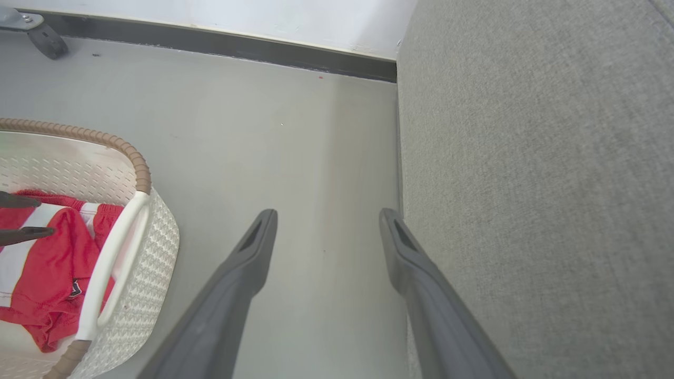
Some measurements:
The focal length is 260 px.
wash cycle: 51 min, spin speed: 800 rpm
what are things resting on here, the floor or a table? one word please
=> floor
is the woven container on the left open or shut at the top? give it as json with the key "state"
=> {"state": "open"}
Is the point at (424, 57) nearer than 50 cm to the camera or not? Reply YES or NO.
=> YES
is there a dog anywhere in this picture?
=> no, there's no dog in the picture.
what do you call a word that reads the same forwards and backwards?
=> a palindrome
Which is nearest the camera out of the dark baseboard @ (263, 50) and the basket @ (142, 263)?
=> the basket
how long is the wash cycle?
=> the wash cycle is 51 minutes.
